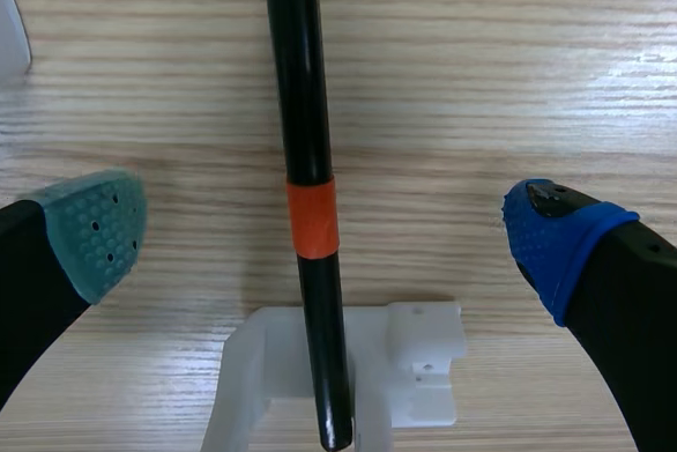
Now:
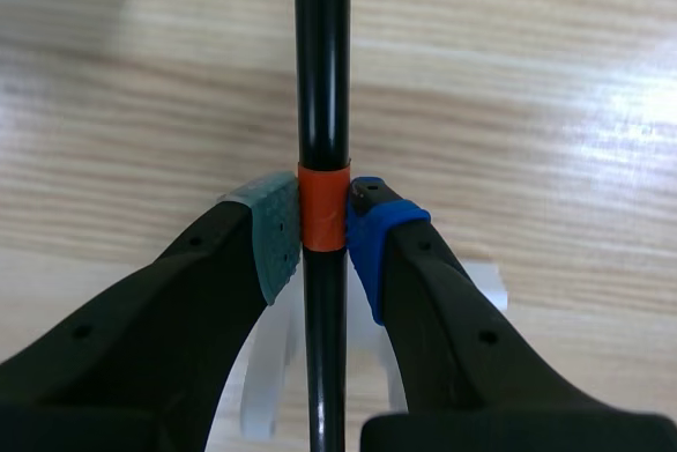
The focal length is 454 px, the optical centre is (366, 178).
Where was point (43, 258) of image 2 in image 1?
out of view
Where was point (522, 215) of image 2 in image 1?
[479, 253]
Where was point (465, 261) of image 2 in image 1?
[426, 302]
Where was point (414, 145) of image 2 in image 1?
[354, 199]
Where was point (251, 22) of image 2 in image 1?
[162, 99]
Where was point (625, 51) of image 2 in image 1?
[566, 85]
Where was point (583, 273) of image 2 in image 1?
hidden
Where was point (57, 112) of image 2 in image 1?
out of view
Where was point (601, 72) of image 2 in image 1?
[542, 108]
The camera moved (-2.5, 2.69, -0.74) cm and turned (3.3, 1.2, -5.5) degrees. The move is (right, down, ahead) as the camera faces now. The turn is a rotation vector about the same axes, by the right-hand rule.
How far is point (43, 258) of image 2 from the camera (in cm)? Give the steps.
Same point in image 1: out of view, so can't triangulate
Depth by eye ≈ 17.7 cm
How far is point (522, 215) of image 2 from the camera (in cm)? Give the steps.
Same point in image 1: (479, 253)
Lens distortion: small
Corrected for the turn = (479, 253) rotated by (-3.3, -1.2, 5.5) degrees = (461, 290)
Parallax in y = 290 - 215 = 75 px
Pixels from centre = 290 - 178 = 112 px
Depth = (focal length * move down - pixels from centre * move ahead) / parallax = (454 * 2.69 - 112 * (-0.74)) / 75 = (1221.26 - (-82.88)) / 75 = 1304.14 / 75 = 17.4 cm
